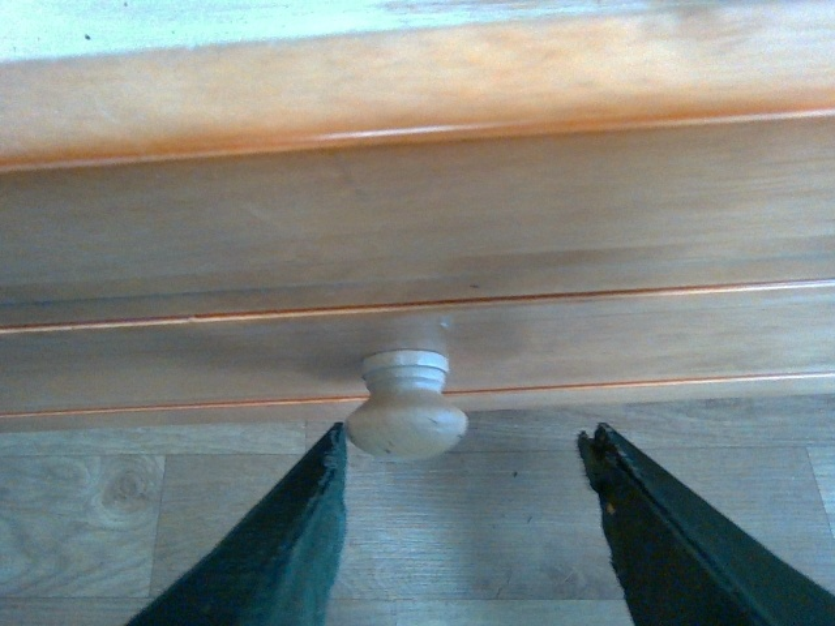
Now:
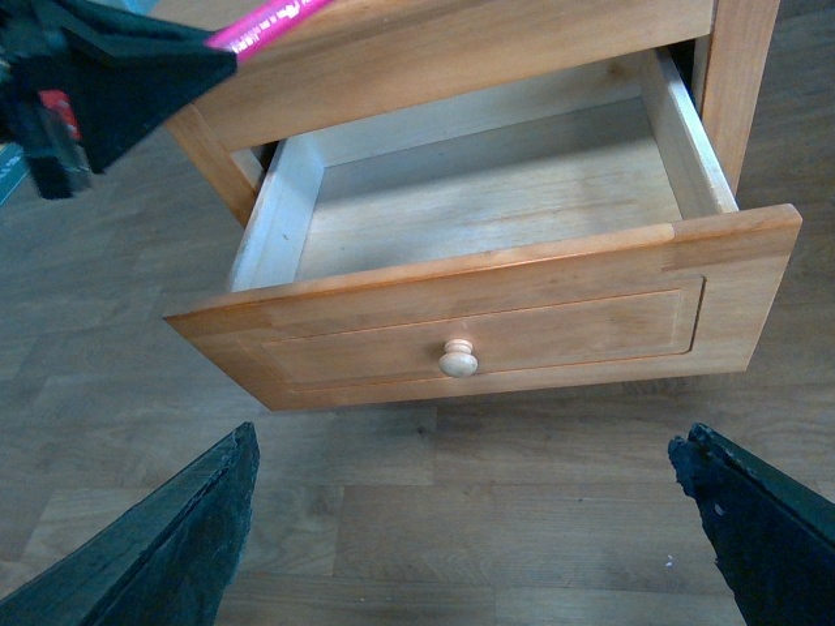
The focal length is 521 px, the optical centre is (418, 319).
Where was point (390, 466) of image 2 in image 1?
[237, 424]
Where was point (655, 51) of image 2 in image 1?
out of view
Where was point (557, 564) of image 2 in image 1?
[483, 565]
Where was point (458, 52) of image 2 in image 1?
out of view
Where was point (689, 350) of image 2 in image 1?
out of view
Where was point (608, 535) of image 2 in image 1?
[552, 523]
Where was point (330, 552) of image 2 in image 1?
[144, 558]
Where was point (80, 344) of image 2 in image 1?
out of view
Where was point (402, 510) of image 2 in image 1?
[257, 492]
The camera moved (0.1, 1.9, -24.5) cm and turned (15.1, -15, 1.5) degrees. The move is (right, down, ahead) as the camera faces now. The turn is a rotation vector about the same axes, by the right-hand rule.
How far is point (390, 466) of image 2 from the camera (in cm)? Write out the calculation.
Same point in image 1: (237, 424)
Lens distortion: small
Without the rotation = (237, 424) rotated by (-15.1, 15, -1.5) degrees = (376, 572)
Disparity in y = 572 − 466 = 106 px
Pixels from centre = 572 − 319 = 253 px
Depth = (focal length × move down − pixels from centre × move ahead) / disparity = (521 × 1.9 − 253 × (-24.5)) / 106 = (989.9 − (-6198.5)) / 106 = 7188.4 / 106 = 67.8 cm
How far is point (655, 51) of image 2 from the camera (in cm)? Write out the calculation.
Same point in image 1: out of view, so can't triangulate
Depth ≈ 39.7 cm
